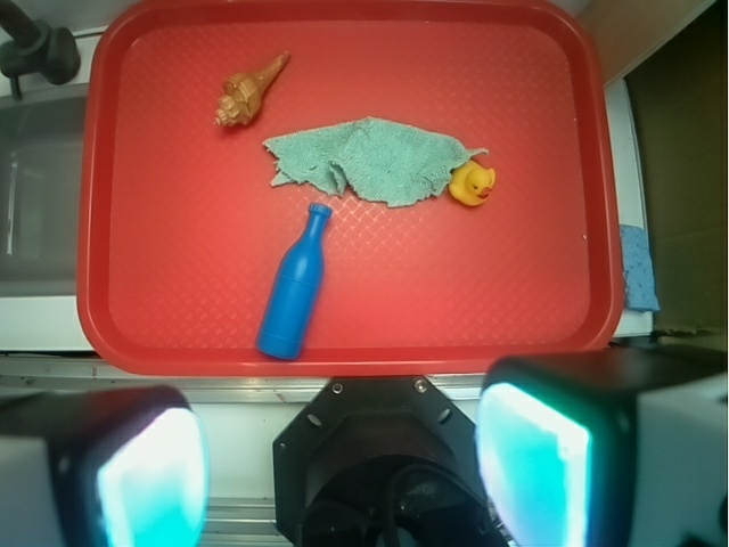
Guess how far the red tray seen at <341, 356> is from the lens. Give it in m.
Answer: 0.268 m.
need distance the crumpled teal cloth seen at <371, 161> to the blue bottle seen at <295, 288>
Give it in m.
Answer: 0.112 m.
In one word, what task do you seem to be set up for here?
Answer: Picking
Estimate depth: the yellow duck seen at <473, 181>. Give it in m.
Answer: 0.264 m.
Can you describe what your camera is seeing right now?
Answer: A red tray next to a grey sink holds a golden-brown seashell, a ragged light green cloth, a yellow rubber duck and a blue bottle, with my gripper's glowing fingers at the bottom of the view.
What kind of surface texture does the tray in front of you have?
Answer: A fine crisscross embossed pattern
